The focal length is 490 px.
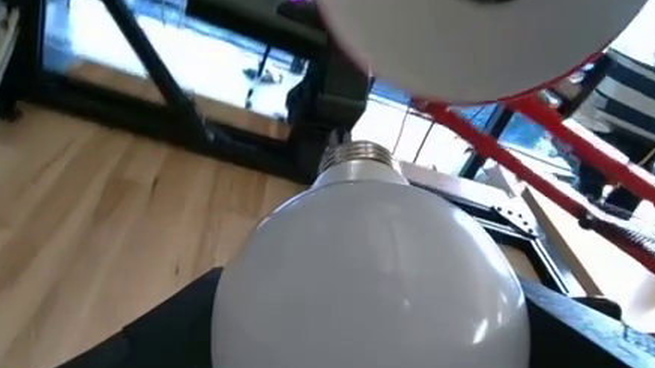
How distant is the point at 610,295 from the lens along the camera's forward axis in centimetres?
74.5

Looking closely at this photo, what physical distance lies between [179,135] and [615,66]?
6.920ft

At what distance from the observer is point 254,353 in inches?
2.85

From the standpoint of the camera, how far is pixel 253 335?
0.073 m

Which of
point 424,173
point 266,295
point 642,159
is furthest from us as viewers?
point 642,159

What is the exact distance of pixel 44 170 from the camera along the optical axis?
1.661 feet

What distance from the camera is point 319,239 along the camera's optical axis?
0.075 metres

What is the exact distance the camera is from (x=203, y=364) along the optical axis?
8.0 cm

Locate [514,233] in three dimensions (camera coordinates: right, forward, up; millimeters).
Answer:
(286, 753, -77)

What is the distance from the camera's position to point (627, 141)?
2.258m

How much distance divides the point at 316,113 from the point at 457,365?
55.6 cm

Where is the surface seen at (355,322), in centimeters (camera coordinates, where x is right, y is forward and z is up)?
(0.4, 7.0, -2.0)

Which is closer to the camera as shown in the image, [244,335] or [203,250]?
[244,335]

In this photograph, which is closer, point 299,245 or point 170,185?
point 299,245

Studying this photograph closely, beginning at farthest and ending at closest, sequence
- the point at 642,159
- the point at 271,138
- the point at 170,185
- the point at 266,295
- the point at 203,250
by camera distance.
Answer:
the point at 642,159 > the point at 271,138 > the point at 170,185 > the point at 203,250 > the point at 266,295

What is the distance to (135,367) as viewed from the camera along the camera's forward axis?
62 millimetres

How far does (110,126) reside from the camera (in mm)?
624

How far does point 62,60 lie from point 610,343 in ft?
2.464

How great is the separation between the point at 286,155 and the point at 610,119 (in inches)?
79.92

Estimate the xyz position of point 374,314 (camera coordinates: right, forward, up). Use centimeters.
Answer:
(0.7, 7.0, -1.9)

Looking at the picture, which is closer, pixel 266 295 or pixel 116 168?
pixel 266 295

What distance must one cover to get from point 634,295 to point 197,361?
0.875 metres

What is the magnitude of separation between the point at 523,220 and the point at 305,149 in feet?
1.275
